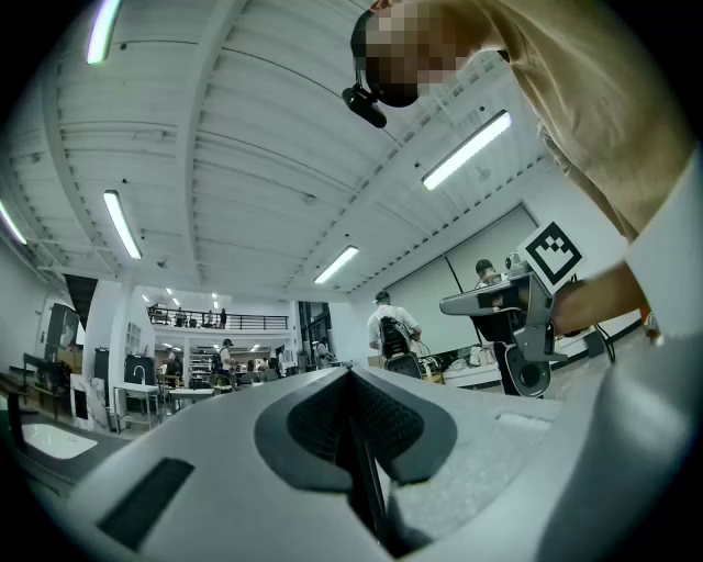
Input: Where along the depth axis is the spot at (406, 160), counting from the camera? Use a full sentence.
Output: Looking through the camera, the spot at (406, 160) is about 4.7 feet away.
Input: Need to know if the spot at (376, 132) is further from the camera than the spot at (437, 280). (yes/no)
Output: no
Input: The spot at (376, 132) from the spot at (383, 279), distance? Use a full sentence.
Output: Measured in 3D, the distance from the spot at (376, 132) to the spot at (383, 279) is 9.8 feet.
